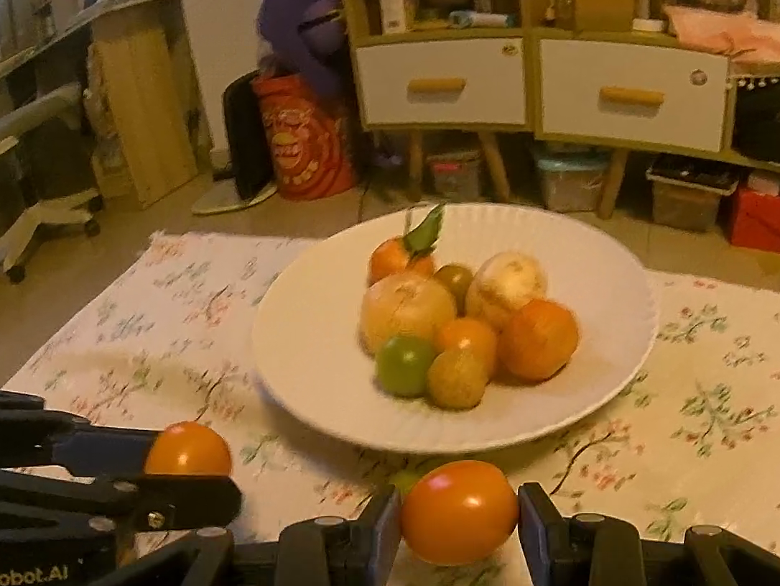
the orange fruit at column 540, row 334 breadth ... 33 millimeters
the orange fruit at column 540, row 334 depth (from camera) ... 233 millimeters
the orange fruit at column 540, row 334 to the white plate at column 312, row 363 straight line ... 114 millimeters
